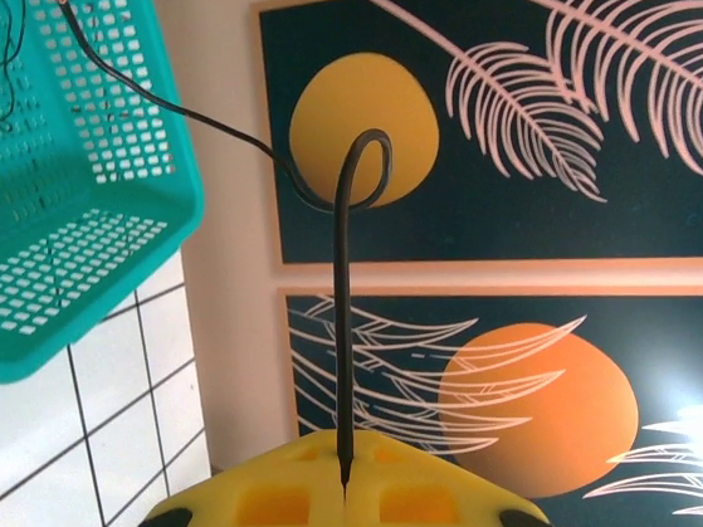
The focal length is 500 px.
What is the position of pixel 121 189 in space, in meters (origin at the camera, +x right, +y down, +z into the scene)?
(-0.214, -0.069, 0.456)

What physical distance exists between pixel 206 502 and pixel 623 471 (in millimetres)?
668

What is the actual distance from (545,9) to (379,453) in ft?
1.845

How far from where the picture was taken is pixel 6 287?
33.4 cm

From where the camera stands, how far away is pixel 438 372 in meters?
0.630

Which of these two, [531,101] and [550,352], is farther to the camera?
[550,352]

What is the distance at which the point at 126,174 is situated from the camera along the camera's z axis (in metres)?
0.454

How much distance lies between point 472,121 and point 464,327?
242 mm

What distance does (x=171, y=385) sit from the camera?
59.0 cm

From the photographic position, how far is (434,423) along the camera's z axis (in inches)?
25.38

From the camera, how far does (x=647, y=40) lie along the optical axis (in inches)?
19.75

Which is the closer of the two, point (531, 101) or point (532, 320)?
point (531, 101)

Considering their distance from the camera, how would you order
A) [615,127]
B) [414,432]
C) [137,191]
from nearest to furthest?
[137,191]
[615,127]
[414,432]

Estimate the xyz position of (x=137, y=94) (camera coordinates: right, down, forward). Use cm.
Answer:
(-18.4, -14.5, 42.2)

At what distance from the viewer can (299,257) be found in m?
0.643

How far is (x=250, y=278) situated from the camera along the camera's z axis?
66.4cm

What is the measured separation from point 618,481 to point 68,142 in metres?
0.702

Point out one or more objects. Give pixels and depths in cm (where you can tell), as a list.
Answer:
- black cable (342, 293)
- painted wall panels (541, 117): 54.1 cm
